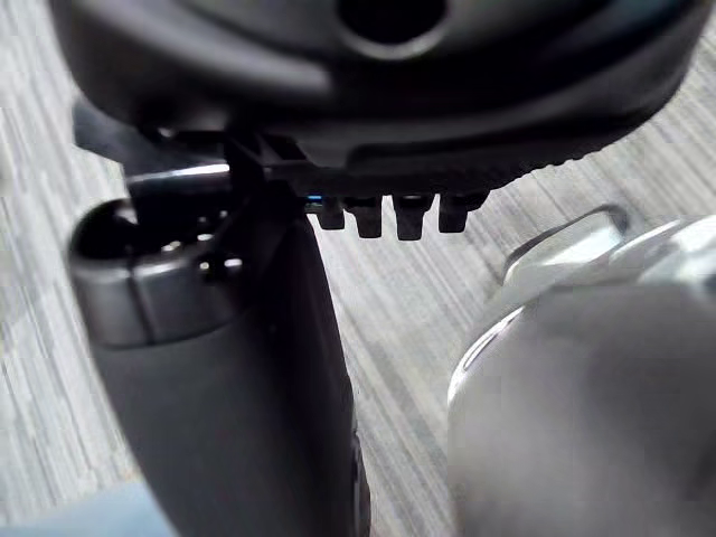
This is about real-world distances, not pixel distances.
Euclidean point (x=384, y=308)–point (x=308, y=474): 61 centimetres.
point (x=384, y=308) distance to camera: 67 centimetres.
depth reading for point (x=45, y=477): 70 centimetres.
